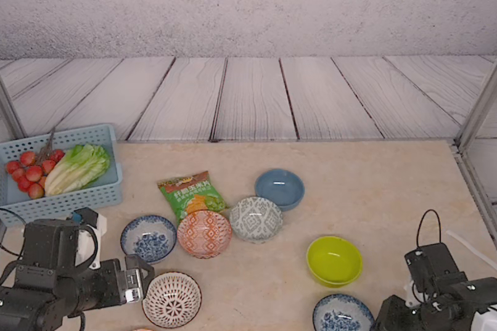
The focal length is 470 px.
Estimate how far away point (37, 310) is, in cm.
49.7
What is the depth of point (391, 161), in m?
1.20
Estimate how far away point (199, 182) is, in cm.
110.2
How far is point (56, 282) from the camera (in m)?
0.55
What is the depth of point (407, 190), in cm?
114.1
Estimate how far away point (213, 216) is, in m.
1.02
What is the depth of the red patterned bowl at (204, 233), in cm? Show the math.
Endpoints: (204, 209), (204, 257)
True size: about 10.4 cm
Apparent size = 257 - 209 = 48 px
Depth = focal length * true size / apparent size = 470 * 10.4 / 48 = 101.8 cm
